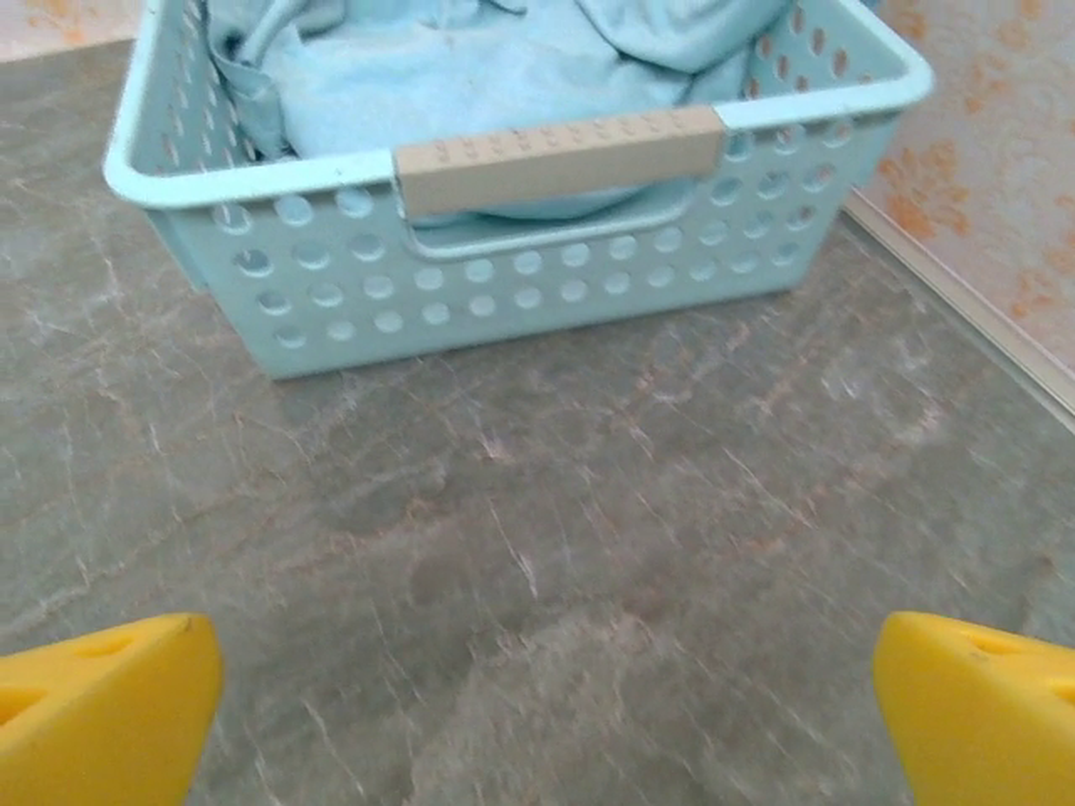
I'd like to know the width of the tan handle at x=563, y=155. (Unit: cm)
Roughly 1.7cm.
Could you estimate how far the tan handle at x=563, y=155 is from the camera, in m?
Roughly 0.153m.
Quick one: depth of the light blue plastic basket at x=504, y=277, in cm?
Roughly 19.6cm.
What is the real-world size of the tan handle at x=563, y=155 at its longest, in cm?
Roughly 7.9cm.
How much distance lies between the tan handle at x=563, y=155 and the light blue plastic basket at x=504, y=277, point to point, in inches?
Roughly 2.0in.
